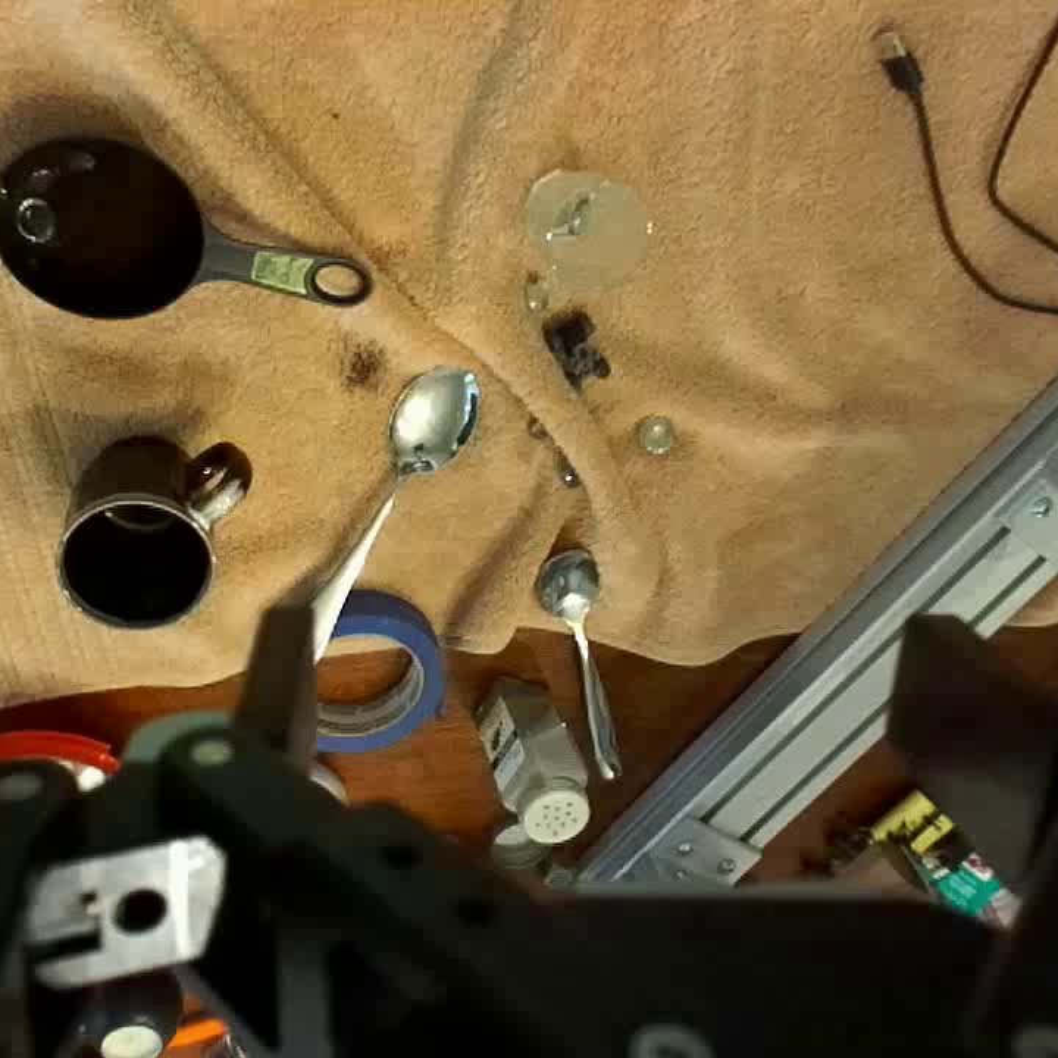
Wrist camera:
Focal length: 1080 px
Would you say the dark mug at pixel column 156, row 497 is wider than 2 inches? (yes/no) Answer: Yes.
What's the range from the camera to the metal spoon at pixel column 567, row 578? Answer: About 24.8 inches.
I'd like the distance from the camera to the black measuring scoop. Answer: About 20.0 inches.
